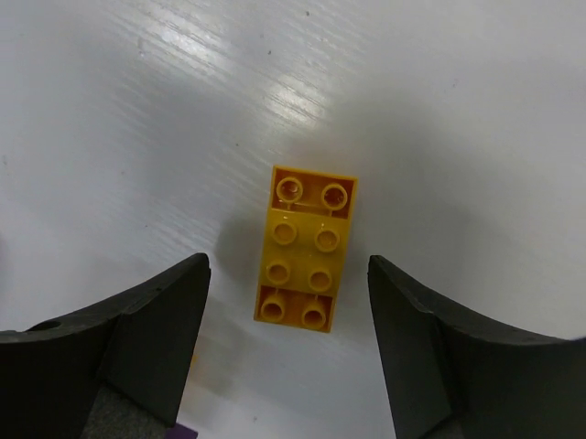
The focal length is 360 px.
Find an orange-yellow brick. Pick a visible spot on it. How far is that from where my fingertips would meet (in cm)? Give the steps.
Where the fingertips would meet: at (286, 263), depth: about 14.9 cm
Orange-yellow brick: at (306, 247), depth: about 13.5 cm
Forward = object depth - fingertip depth = 13.5 - 14.9 = -1.4 cm
Right of the fingertips: about 0.8 cm
Down from the fingertips: about -0.8 cm
Distance = sqrt(forward^2 + right^2 + down^2) = sqrt((-1.4)^2 + 0.8^2 + (-0.8)^2) = 1.8 cm
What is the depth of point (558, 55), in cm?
13.2
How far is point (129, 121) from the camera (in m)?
0.149
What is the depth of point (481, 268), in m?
0.151
